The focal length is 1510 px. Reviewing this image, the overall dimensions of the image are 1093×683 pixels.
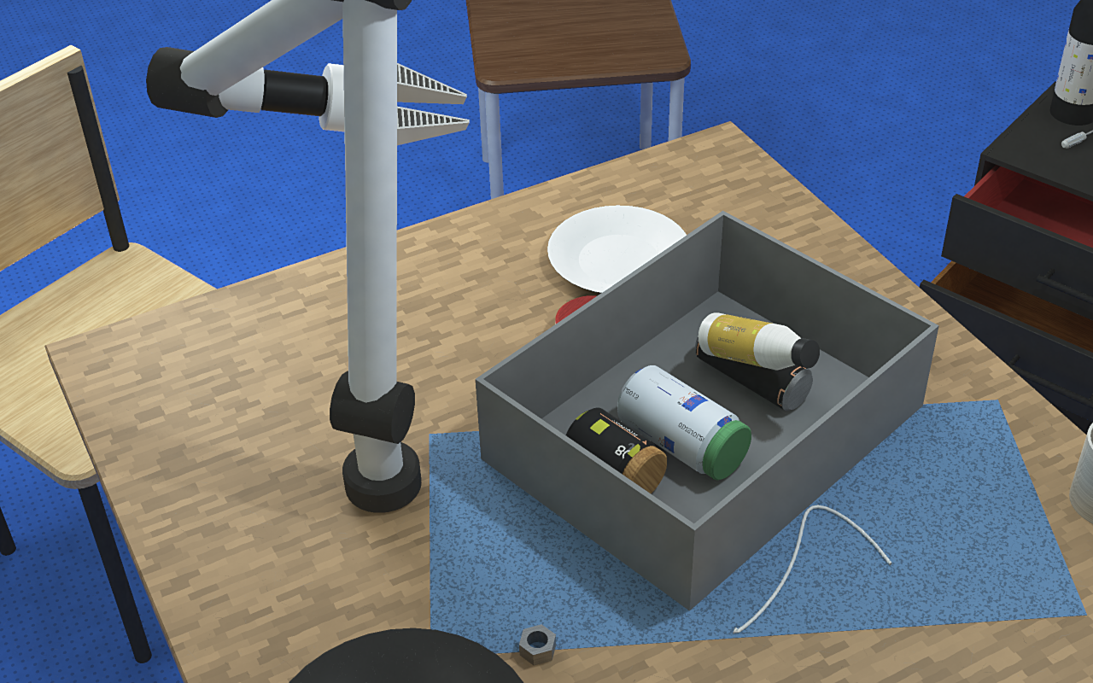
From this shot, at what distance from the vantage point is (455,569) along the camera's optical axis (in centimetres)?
153.1

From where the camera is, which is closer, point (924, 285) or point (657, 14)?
point (924, 285)

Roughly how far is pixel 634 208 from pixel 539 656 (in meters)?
0.71

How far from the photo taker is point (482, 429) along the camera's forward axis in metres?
1.61

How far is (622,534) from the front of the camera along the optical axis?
1505 mm

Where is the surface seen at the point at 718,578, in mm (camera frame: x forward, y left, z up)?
(1499, -171, -236)

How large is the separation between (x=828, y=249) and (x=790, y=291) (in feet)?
0.60

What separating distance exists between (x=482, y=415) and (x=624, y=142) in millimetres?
2150

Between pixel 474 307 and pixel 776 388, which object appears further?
pixel 474 307

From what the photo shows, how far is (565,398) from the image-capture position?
5.588 ft

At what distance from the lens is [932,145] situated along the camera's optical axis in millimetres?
3614

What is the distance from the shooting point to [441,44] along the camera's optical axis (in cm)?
401.4

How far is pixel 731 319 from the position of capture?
1648 mm

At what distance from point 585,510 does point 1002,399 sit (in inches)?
20.22

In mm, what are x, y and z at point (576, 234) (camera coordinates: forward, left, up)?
(1923, -39, 137)

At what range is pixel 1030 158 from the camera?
2412mm

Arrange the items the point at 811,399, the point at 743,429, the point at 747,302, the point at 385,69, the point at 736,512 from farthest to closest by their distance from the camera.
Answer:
the point at 747,302
the point at 811,399
the point at 743,429
the point at 736,512
the point at 385,69
